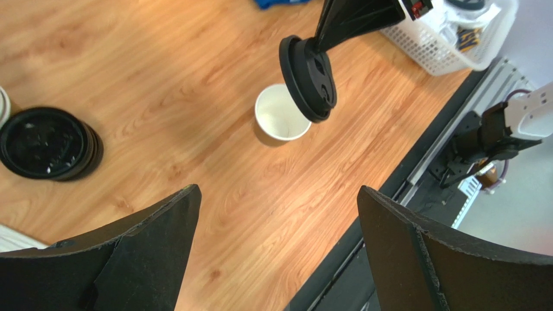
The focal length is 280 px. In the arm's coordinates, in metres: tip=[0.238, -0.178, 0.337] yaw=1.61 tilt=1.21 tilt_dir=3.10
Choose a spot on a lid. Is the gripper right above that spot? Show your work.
Lid: pixel (43, 132)
Spot straight below the gripper: (236, 233)
Offset right in the image: about -0.252 m
Offset up in the image: about 0.109 m
Image right, in the arm's axes = (cos(yaw), sin(yaw)) = (cos(1.61), sin(1.61)) = (-0.039, 0.999)
Image up, in the arm's axes = (-sin(yaw), cos(yaw)) = (-0.999, -0.039)
Move = offset right * image right + offset up * image up = -0.252 * (-0.039, 0.999) + 0.109 * (-0.999, -0.039) = (-0.099, -0.256) m
Target = tip + move = (0.238, -0.178) + (-0.099, -0.256) = (0.139, -0.434) m
Length of the move = sqrt((-0.099)^2 + (-0.256)^2) = 0.274 m
Lined up (within 0.02 m)? 0.274 >= 0.02, so no
